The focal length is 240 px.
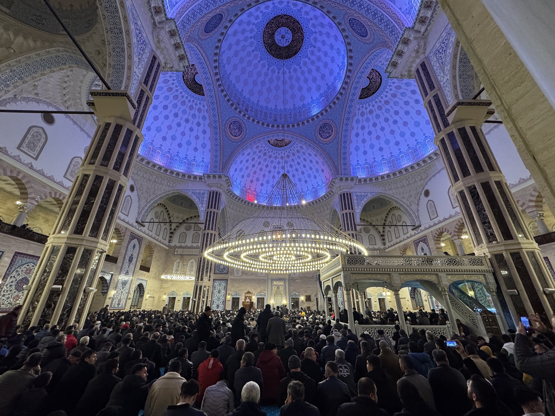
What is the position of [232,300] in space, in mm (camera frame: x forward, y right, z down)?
(18781, -3438, 7104)

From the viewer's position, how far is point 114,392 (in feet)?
7.22

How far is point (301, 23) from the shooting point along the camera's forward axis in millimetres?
15469

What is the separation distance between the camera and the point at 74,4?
22.0ft

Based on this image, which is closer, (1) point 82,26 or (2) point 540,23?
(2) point 540,23

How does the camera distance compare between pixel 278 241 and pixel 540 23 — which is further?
pixel 278 241

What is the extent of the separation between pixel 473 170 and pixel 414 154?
947 centimetres

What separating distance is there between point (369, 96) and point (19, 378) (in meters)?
18.7

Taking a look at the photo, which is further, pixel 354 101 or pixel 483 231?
pixel 354 101

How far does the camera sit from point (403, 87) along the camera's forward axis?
48.7 feet

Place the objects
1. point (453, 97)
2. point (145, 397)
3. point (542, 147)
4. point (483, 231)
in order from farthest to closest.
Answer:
1. point (453, 97)
2. point (483, 231)
3. point (145, 397)
4. point (542, 147)

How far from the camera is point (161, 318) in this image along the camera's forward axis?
27.9ft

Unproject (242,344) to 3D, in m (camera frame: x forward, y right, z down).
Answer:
(3.65, -0.53, 2.05)

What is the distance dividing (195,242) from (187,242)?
62cm

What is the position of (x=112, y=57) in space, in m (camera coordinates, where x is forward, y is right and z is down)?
(7.06, -4.78, -4.36)

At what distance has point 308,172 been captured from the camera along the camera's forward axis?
20.5m

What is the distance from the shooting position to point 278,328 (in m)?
5.06

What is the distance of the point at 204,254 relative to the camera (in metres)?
9.30

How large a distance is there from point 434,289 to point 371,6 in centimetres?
1269

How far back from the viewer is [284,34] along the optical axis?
15906mm

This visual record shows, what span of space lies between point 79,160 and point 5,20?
519 centimetres

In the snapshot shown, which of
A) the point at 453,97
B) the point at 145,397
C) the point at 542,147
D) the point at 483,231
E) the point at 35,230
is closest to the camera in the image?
the point at 542,147

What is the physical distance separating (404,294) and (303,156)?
12346 mm
